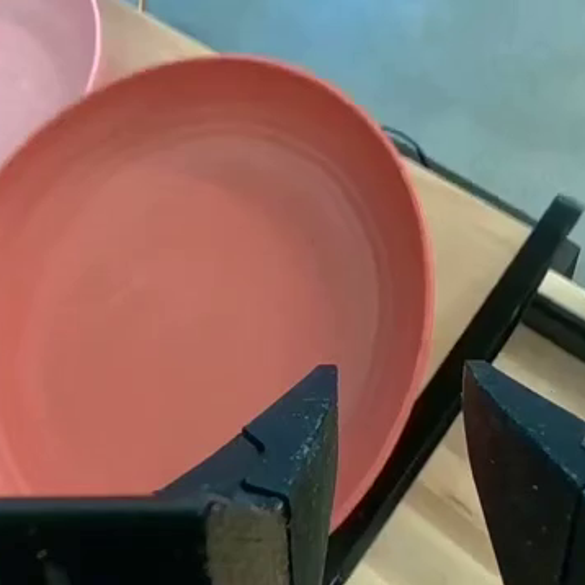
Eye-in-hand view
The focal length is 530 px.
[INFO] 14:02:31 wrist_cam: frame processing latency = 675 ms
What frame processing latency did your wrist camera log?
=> 675 ms
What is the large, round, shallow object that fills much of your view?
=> It is a plate or shallow dish with a raised rim.
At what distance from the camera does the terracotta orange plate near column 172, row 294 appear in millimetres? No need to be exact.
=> 208 mm
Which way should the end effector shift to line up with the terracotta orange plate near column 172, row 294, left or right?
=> left
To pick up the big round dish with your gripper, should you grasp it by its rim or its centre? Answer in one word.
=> Rim
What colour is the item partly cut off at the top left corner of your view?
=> Light pink
